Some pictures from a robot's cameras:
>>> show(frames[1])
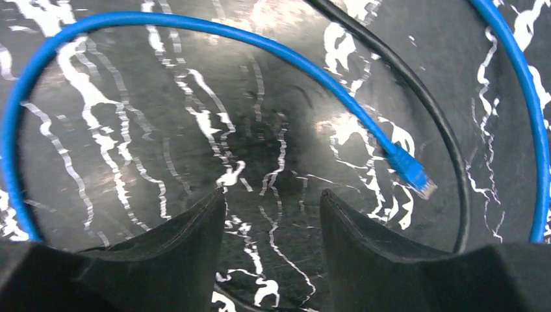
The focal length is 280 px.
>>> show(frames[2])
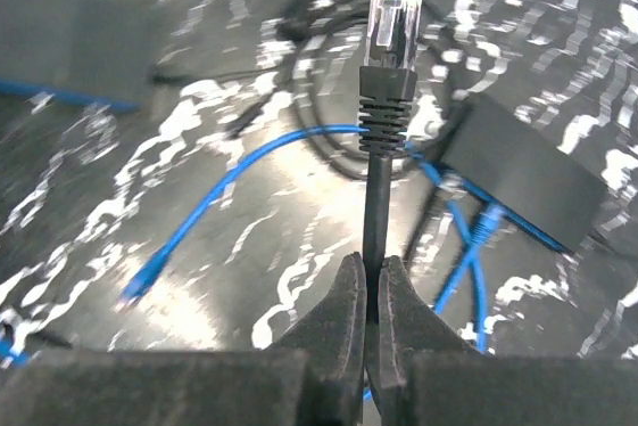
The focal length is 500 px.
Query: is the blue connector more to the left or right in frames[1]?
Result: right
